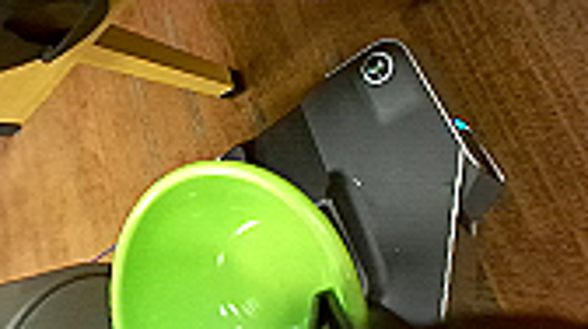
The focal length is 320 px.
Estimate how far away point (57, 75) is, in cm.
46.5
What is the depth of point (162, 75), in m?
0.85
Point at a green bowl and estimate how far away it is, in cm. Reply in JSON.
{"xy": [229, 253], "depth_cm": 17.6}
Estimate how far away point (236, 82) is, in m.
1.11
